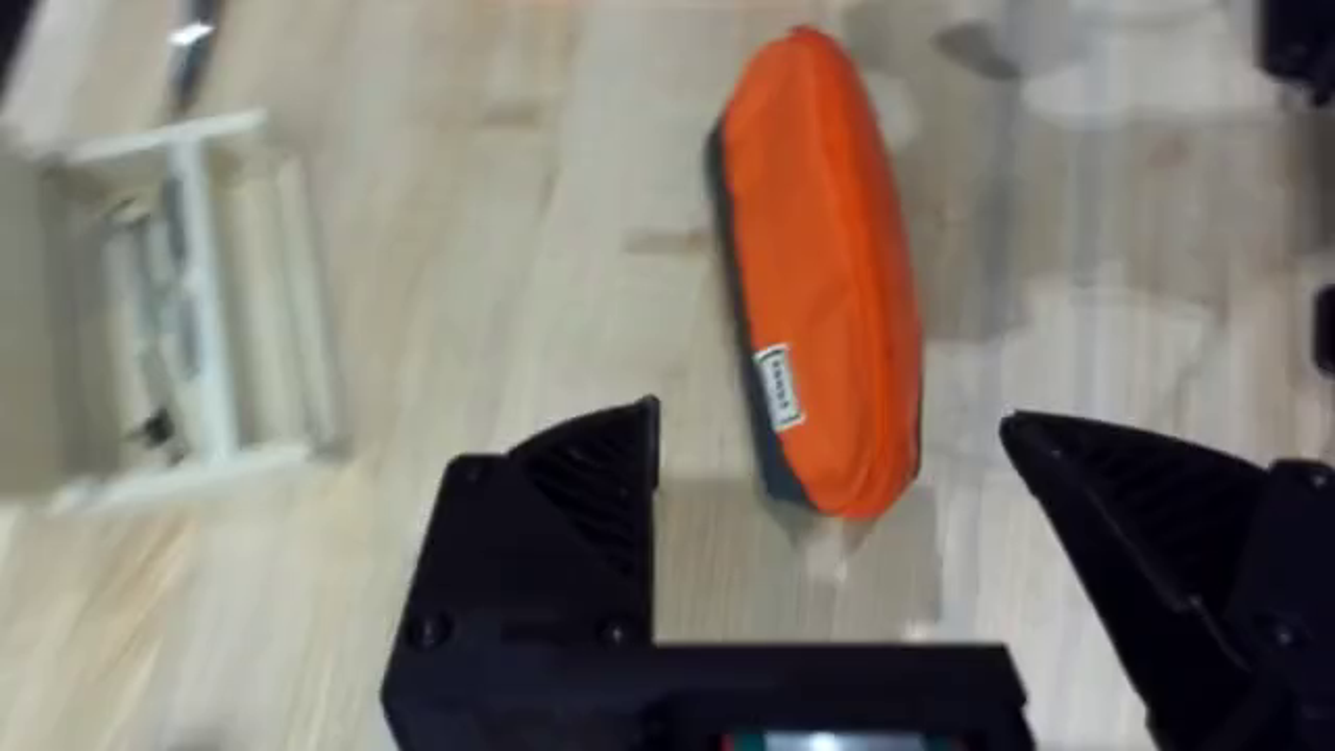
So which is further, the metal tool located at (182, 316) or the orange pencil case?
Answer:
The metal tool, it's more distant.
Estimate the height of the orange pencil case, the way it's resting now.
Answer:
It stands 100 mm high.
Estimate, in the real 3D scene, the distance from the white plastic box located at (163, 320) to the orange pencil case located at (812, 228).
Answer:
332 mm or so.
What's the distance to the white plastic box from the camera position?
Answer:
It's roughly 395 mm from the lens.
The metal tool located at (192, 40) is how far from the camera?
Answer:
The depth is 436 mm.
